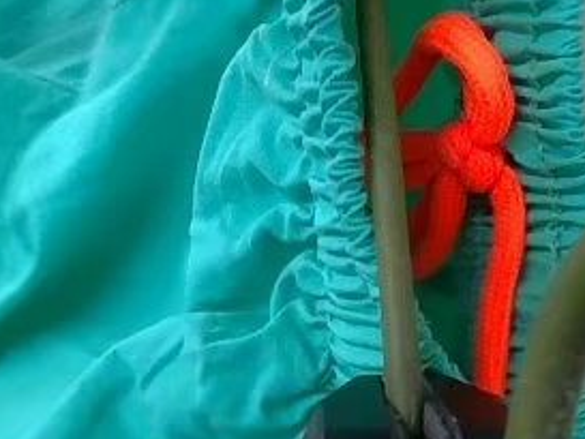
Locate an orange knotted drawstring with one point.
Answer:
(461,172)

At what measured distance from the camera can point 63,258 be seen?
15.9cm

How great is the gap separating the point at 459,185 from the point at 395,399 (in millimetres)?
32

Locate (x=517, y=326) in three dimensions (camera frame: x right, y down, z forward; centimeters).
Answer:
(2.7, 1.3, 10.2)

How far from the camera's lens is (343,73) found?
0.100 meters

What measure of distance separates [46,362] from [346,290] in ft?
0.245

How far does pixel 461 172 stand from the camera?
4.13 inches

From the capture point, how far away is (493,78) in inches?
3.99

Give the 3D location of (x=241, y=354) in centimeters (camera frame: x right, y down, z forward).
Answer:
(-0.7, 1.8, 10.9)

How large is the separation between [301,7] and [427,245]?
1.28 inches

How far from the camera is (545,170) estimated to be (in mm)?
104

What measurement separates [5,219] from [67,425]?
0.234 feet

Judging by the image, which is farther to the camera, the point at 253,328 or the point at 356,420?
the point at 253,328

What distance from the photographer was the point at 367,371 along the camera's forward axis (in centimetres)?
9.6

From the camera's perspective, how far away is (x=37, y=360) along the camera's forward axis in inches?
6.01

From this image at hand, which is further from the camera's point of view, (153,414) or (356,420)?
(153,414)

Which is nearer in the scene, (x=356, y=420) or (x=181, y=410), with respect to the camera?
(x=356, y=420)

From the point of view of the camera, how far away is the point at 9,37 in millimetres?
214
